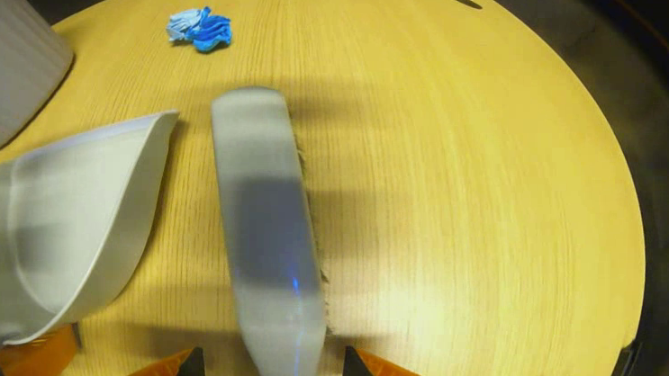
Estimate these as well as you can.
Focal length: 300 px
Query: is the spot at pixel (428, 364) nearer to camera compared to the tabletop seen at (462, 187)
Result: yep
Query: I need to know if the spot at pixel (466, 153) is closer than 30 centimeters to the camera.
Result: yep
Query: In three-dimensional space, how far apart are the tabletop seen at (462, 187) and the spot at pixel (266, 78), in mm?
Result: approximately 165 millimeters
